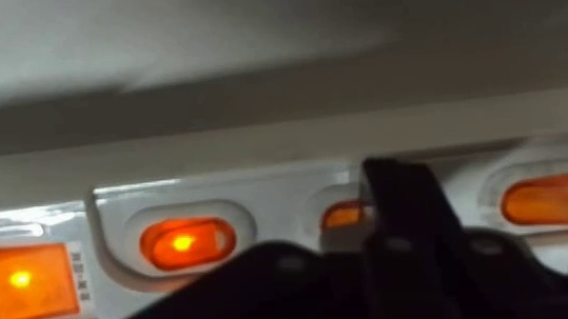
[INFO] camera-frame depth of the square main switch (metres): 0.181
